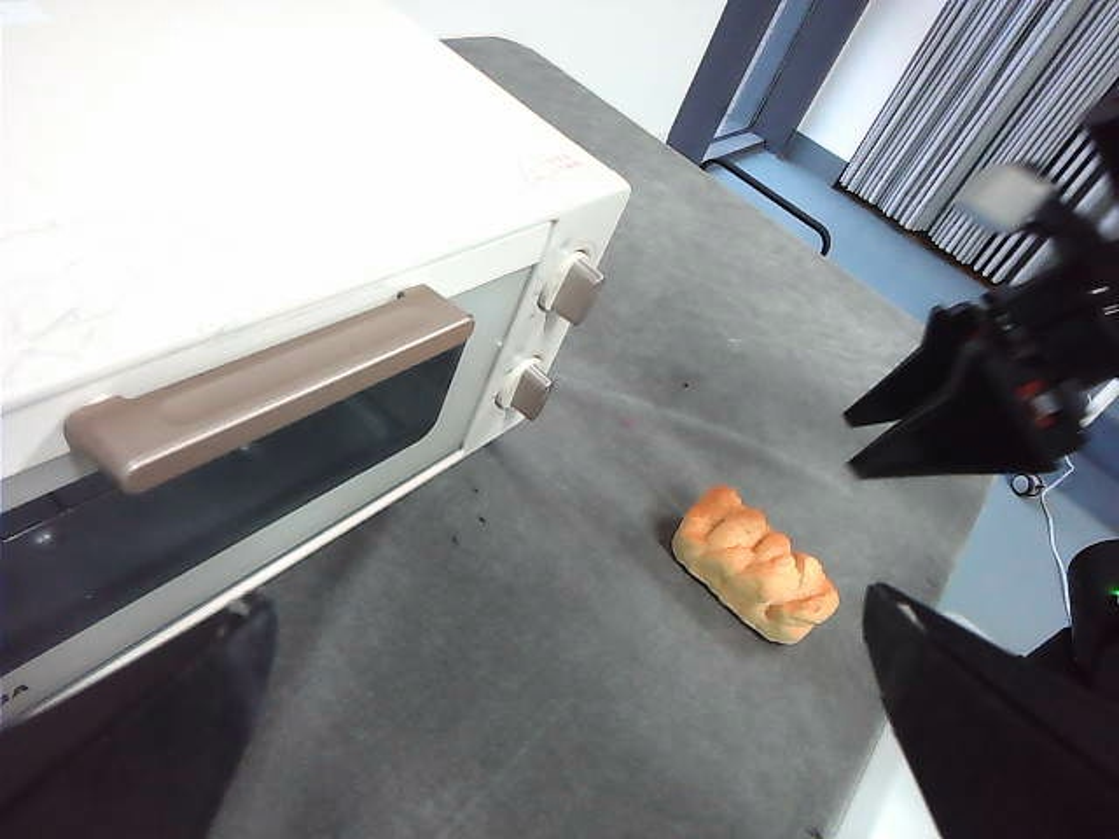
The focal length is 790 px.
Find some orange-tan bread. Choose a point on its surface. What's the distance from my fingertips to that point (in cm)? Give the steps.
Where the fingertips would meet: at (579, 611), depth: about 12.3 cm
Orange-tan bread: at (771, 584), depth: about 48.1 cm
Ahead = object depth - fingertip depth = 48.1 - 12.3 = 35.8 cm
Right of the fingertips: about 11.9 cm
Down from the fingertips: about 7.0 cm
Straight-line distance = sqrt(ahead^2 + right^2 + down^2) = sqrt(35.8^2 + 11.9^2 + 7.0^2) = 38.4 cm
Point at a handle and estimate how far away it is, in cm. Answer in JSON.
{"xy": [149, 437], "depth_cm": 21.3}
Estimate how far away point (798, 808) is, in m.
0.427
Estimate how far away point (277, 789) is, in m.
0.341
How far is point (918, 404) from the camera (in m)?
0.417
